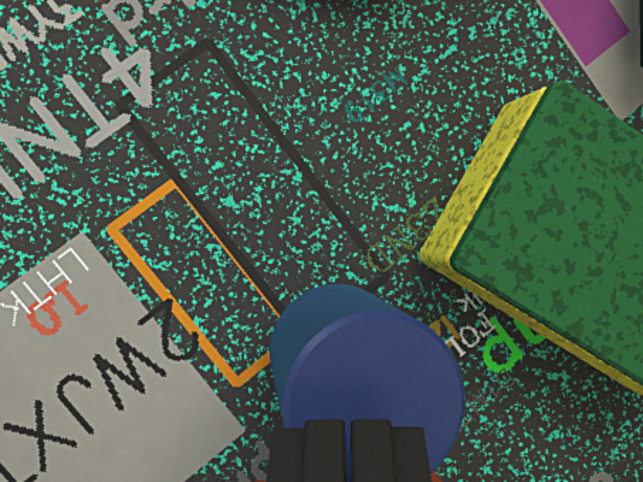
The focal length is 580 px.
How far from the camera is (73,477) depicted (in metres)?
0.16

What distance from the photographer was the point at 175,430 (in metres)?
0.17

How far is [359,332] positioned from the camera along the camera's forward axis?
0.387 feet

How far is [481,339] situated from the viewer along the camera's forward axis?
0.581ft

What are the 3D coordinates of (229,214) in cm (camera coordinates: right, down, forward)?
(-2.6, -0.7, 16.5)

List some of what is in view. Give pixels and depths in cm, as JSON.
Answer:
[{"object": "cylinder", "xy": [365, 367], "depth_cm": 11.8}, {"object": "sponge", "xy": [613, 250], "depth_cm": 14.8}]

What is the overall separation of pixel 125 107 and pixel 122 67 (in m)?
0.01

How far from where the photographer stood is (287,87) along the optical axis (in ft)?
0.55

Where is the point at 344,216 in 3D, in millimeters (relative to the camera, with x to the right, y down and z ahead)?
(7, -7, 170)

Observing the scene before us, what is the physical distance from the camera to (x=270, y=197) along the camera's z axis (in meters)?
0.17

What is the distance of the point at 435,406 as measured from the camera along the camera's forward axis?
121 mm

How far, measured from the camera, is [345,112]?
169 mm
